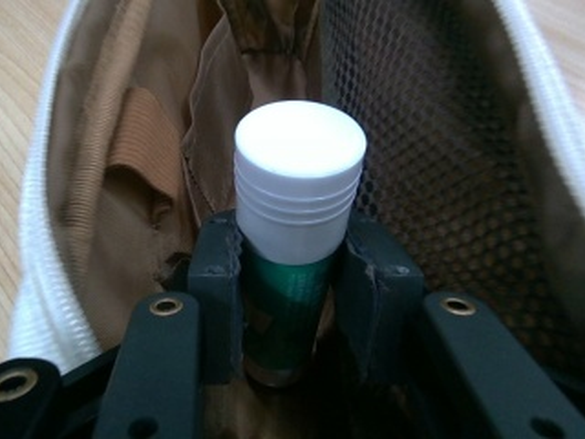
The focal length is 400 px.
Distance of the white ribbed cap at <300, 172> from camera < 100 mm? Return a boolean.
True
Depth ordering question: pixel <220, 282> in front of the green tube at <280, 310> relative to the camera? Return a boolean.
True
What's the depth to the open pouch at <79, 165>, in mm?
77 mm.
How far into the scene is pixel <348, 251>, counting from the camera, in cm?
8.7 cm.
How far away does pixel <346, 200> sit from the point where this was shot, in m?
0.079 m.
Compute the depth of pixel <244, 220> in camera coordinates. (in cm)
8.3 cm.
